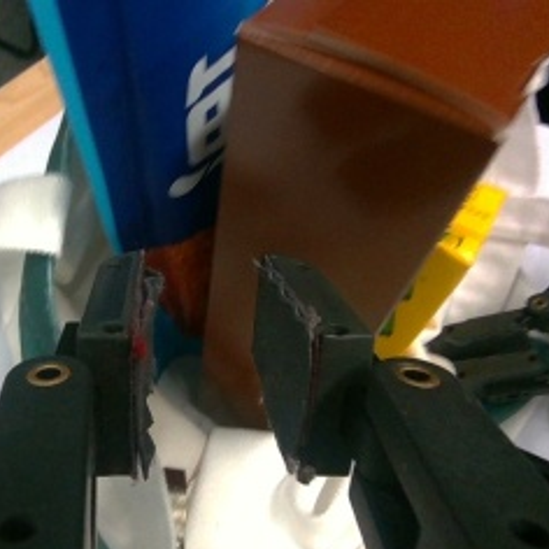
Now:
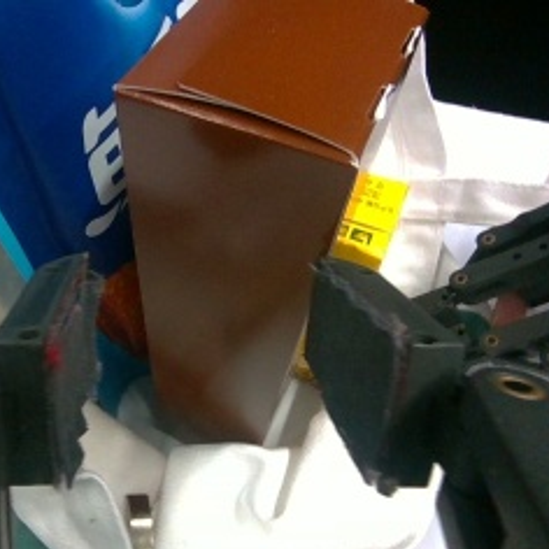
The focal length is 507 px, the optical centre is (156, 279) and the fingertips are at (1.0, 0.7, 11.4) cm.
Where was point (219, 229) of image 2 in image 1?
[311, 206]
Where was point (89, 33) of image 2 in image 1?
out of view
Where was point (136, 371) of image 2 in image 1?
[183, 348]
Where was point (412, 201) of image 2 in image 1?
[499, 215]
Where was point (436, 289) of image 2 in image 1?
[506, 311]
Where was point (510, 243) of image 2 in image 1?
out of view
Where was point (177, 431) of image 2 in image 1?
[214, 412]
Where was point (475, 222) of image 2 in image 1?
out of view
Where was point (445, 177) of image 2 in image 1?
[535, 196]
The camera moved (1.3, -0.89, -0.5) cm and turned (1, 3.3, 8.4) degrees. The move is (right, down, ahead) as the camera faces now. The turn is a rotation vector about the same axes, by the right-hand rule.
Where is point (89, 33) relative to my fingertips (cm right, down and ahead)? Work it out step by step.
In image 1: out of view, so can't triangulate
Depth by eye: about 13.0 cm
Right of the camera = (x - centre x) * depth / focal length = (89 - 156) * 13.0 / 507 = -1.7 cm
Down from the camera = (y - centre y) * depth / focal length = (33 - 279) * 13.0 / 507 = -6.3 cm
Offset = (right, down, depth) - fingertips = (-1.7, -6.3, 13.0) - (1.0, 0.7, 11.4) = (-2.7, -7.0, 1.6) cm
Is that point where the fingertips would close? no
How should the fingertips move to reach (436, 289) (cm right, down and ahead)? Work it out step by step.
In image 1: (506, 311)
Lens distortion: small
With the camera's turn undone = (506, 311) rotated by (-1, -3.3, -8.4) degrees = (466, 271)
Shift in x = 466 - 436 = 30 px
Pixels from centre = 466 - 156 = 310 px
Depth = (focal length * move right - pixels from centre * move ahead) / shift = (507 * 1.3 - 310 * (-0.5)) / 30 = (659.1 - (-155)) / 30 = 814.1 / 30 = 27.1 cm
Right of the camera = (x - centre x) * depth / focal length = (436 - 156) * 27.1 / 507 = 15.0 cm
Down from the camera = (y - centre y) * depth / focal length = (289 - 279) * 27.1 / 507 = 0.5 cm
Offset = (right, down, depth) - fingertips = (15.0, 0.5, 27.1) - (1.0, 0.7, 11.4) = (14.0, -0.2, 15.7) cm
Is that point where the fingertips would close? no
